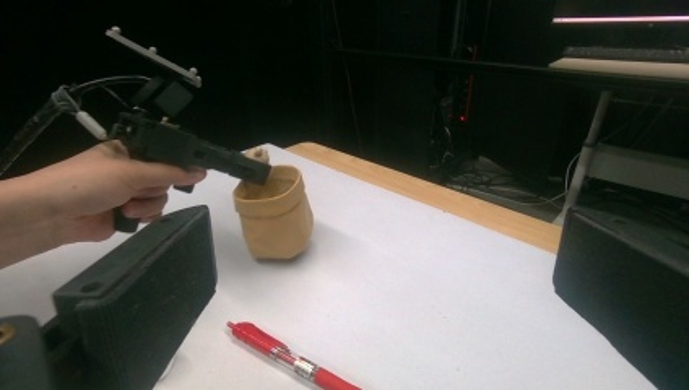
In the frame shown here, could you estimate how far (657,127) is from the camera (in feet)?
5.12

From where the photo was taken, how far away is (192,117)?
43.66 inches

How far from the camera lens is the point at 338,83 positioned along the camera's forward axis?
1.52 meters

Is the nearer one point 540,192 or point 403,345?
point 403,345

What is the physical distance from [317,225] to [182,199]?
0.21 meters

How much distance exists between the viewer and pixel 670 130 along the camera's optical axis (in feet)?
5.03

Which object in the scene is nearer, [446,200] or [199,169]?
[199,169]

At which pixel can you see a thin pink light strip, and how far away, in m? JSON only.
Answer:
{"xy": [623, 18], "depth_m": 1.240}

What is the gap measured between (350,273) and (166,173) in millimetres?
201

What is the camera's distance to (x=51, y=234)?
0.929 ft

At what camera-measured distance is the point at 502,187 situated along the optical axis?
1945 mm

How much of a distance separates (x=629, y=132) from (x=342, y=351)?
1.94 metres

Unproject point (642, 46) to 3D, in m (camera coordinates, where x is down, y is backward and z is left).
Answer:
(-0.591, -1.395, -1.184)

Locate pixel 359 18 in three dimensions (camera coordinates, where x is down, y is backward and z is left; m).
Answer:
(-0.724, -1.444, -0.061)

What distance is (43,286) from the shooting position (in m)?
0.35

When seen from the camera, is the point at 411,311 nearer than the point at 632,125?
Yes

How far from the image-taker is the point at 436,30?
1.45 meters

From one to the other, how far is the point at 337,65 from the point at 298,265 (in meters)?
1.28
